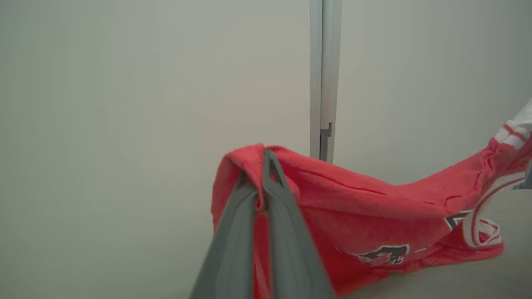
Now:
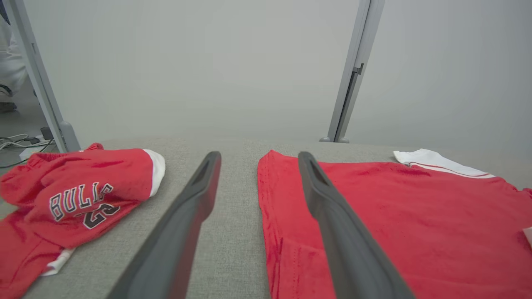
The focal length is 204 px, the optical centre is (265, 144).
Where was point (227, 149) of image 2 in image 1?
out of view
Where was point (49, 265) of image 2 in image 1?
out of view
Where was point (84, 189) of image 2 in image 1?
out of view
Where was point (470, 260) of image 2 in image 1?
out of view
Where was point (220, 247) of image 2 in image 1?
out of view
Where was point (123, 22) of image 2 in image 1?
out of view
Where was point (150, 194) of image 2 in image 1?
out of view
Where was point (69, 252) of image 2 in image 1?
out of view
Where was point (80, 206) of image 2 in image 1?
out of view
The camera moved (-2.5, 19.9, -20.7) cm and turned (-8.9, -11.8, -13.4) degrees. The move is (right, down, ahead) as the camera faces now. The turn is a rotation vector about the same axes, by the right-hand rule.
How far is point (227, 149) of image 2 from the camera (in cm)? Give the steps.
Match in image 1: out of view, so can't triangulate
Estimated depth: about 38.9 cm
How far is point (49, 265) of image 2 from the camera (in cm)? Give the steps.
Match in image 1: out of view, so can't triangulate
Estimated depth: about 16.8 cm
